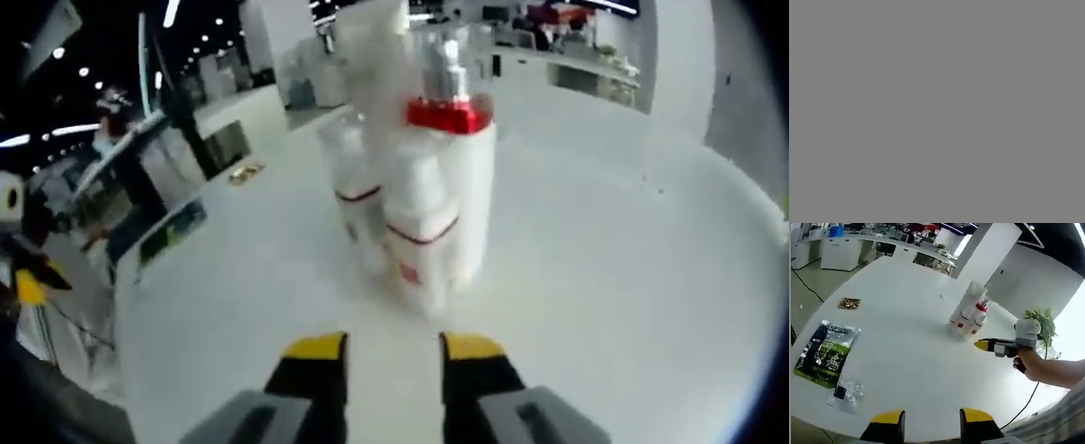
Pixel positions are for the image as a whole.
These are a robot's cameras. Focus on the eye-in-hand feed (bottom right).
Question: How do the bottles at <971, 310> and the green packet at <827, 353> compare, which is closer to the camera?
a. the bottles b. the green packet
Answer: b

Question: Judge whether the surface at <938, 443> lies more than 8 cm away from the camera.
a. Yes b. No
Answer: a

